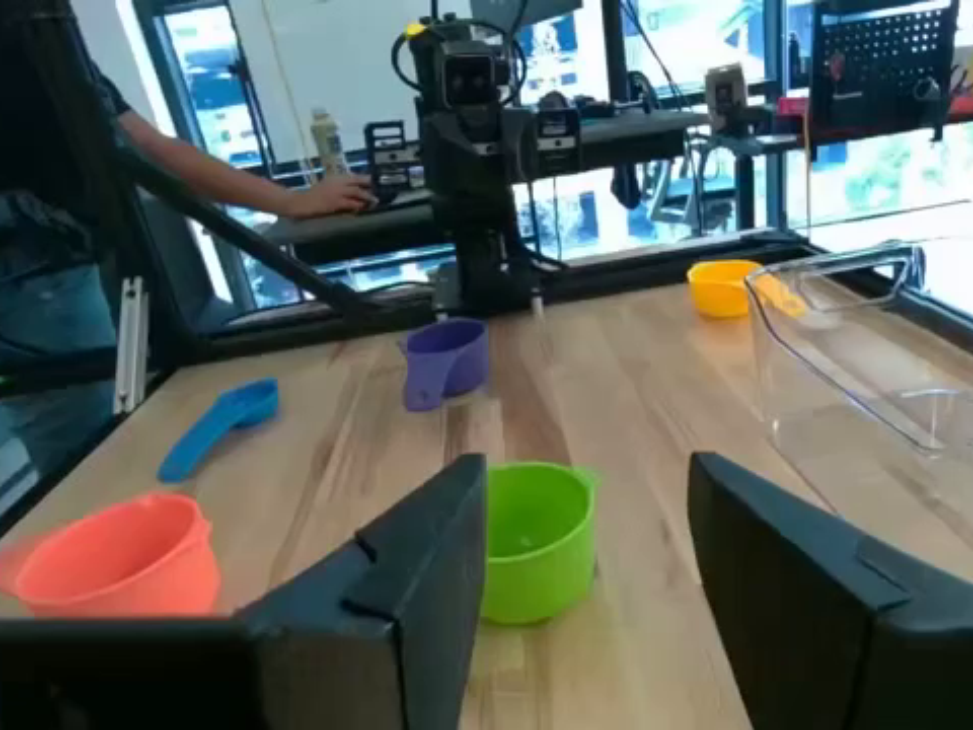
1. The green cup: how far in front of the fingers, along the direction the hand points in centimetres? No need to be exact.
Around 21 centimetres to go.
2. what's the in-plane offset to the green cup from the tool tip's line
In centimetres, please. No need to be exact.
Shift it 1 centimetre left and 14 centimetres down.
